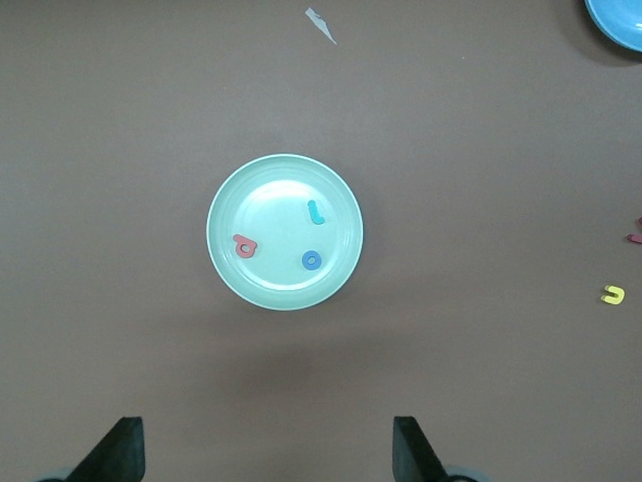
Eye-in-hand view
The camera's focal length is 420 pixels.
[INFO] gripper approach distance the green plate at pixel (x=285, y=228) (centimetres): 39.5
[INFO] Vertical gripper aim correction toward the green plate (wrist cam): up
